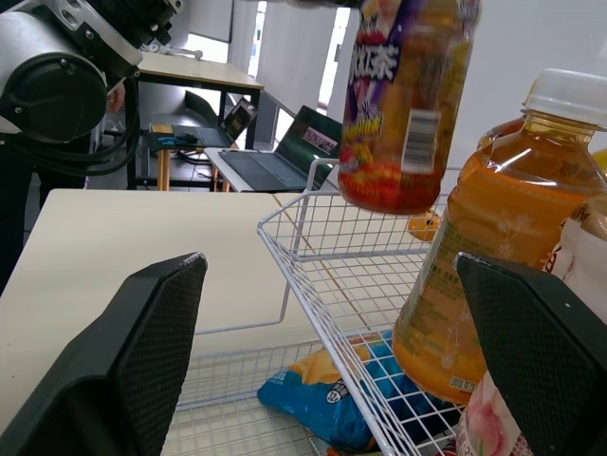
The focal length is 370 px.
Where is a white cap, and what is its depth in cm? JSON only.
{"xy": [572, 95], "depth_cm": 14.1}
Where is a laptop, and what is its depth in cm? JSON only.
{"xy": [279, 171], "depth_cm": 127.5}
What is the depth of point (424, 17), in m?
0.152
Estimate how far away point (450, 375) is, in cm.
18.6
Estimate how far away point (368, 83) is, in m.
0.173
